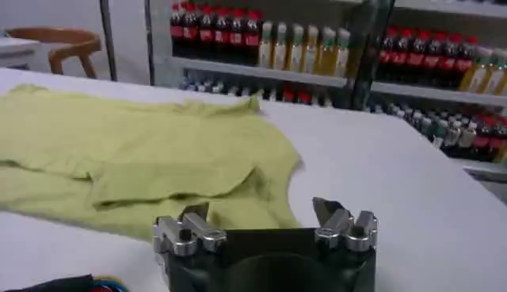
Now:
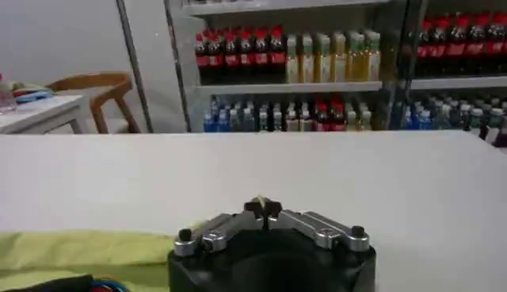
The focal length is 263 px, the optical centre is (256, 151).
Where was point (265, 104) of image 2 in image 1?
[235, 86]
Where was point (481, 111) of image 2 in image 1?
[430, 121]
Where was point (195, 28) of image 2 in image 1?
[175, 0]
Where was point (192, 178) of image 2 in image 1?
[131, 119]
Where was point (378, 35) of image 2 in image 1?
[348, 34]
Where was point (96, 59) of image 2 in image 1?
[64, 14]
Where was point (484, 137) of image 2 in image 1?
[431, 142]
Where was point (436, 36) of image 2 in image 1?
[400, 45]
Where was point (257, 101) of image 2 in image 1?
[228, 82]
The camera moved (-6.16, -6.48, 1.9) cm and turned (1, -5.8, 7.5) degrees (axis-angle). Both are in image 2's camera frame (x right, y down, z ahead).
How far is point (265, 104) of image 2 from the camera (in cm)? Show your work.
Match in image 1: (235, 86)
Lens distortion: small
Corrected for the turn = (235, 86) rotated by (-1, 5.8, -7.5) degrees = (254, 93)
Parallax in x = 254 - 265 = -11 px
Pixels from centre = 254 - 256 = -2 px
Depth = (focal length · move right - pixels from centre · move ahead) / parallax = (263 · (-6.16) - (-2) · 1.9) / (-11) = (-1620.08 - (-3.8)) / (-11) = -1616.28 / (-11) = 146.9 cm
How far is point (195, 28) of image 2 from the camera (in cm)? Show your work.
Match in image 1: (175, 0)
Lens distortion: small
Corrected for the turn = (175, 0) rotated by (-1, 5.8, -7.5) degrees = (186, 20)
Parallax in x = 186 - 195 = -9 px, too small to triangulate
Estimated depth ≈ 170.5 cm
